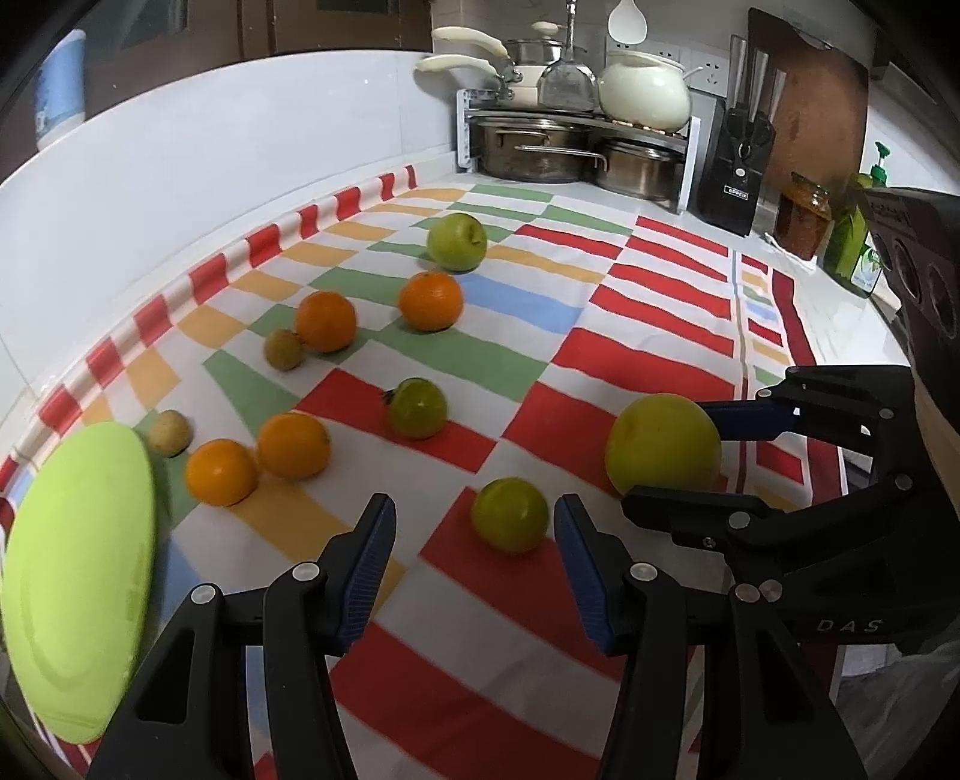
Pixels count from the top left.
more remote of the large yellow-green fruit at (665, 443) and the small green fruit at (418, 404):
small green fruit
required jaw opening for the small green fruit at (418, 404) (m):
0.028
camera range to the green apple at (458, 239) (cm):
26.4
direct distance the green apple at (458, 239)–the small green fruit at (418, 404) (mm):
163
